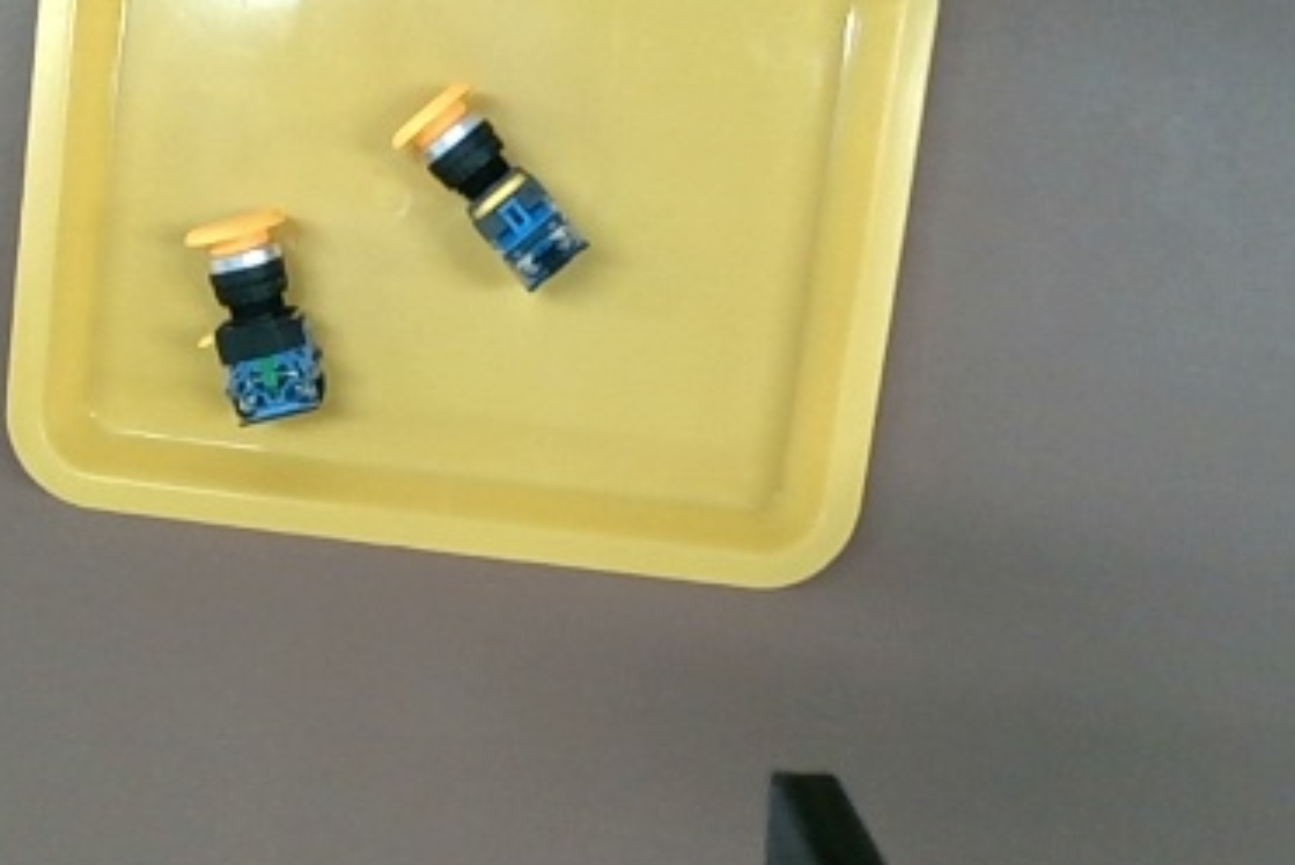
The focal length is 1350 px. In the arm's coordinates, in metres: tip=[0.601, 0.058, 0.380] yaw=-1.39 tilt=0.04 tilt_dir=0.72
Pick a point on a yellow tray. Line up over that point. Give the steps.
Yellow tray: at (692, 53)
Spot straight below the gripper: (457, 379)
Offset right in the picture ≈ 0.095 m
Offset up in the picture ≈ 0.129 m
Picture right, in the arm's axes = (cos(yaw), sin(yaw)) = (cos(-1.39), sin(-1.39)) = (0.180, -0.984)
Picture up, in the arm's axes = (-sin(yaw), cos(yaw)) = (0.984, 0.180)
Move = offset right × picture right + offset up × picture up = 0.095 × (0.180, -0.984) + 0.129 × (0.984, 0.180) = (0.144, -0.070) m
New position = tip + move = (0.601, 0.058) + (0.144, -0.070) = (0.745, -0.012) m
Length of the move = √(0.144² + (-0.070)²) = 0.160 m
Lined up already (within 0.02 m)? 0.160 ≥ 0.02, so no
